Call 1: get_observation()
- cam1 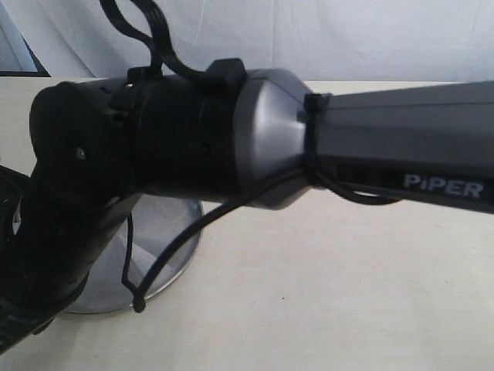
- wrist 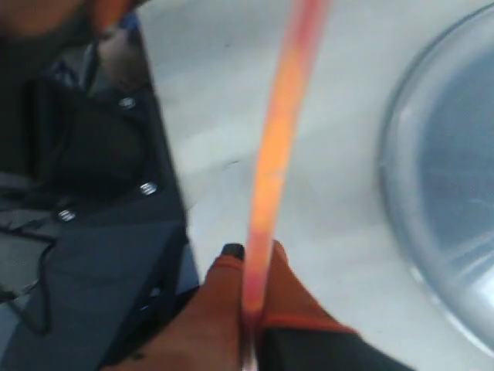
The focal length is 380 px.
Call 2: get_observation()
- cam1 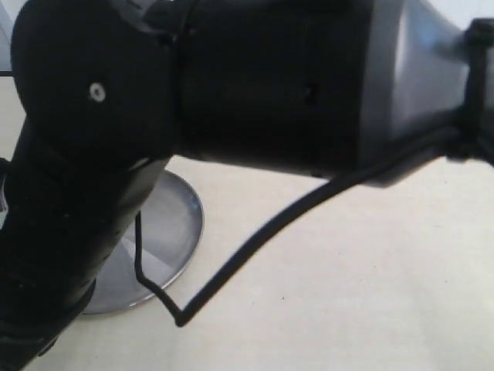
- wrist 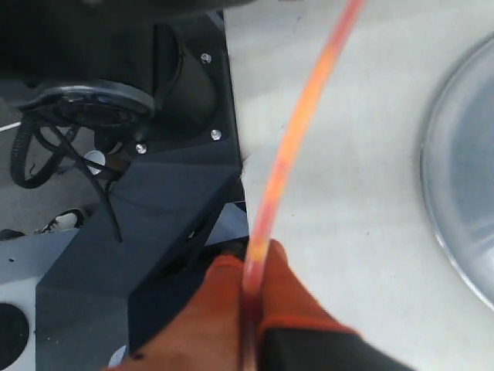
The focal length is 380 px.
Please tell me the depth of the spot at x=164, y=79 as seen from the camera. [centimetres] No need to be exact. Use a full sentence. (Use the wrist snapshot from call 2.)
The camera's distance to the spot at x=164, y=79 comes out to 25 centimetres.
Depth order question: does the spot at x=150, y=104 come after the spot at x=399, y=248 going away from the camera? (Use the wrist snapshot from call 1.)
yes
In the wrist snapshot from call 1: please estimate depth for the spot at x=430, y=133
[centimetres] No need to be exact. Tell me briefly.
The depth at the spot at x=430, y=133 is 26 centimetres.
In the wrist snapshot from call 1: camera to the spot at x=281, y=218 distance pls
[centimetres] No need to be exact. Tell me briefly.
The spot at x=281, y=218 sits 28 centimetres from the camera.
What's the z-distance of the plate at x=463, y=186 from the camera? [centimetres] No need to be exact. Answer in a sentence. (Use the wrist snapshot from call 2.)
The plate at x=463, y=186 appears at a camera distance of 30 centimetres.
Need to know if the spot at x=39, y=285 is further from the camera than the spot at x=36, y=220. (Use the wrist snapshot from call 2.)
no
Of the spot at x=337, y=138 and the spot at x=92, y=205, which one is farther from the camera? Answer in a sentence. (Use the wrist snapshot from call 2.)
Between the spot at x=92, y=205 and the spot at x=337, y=138, the greater distance from the camera belongs to the spot at x=92, y=205.
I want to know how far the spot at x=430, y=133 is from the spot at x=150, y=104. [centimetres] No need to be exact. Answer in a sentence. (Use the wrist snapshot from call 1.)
The distance separating the spot at x=430, y=133 and the spot at x=150, y=104 is roughly 21 centimetres.
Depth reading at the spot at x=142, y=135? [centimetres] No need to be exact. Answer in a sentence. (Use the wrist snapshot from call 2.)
The z-distance from the camera to the spot at x=142, y=135 is 33 centimetres.
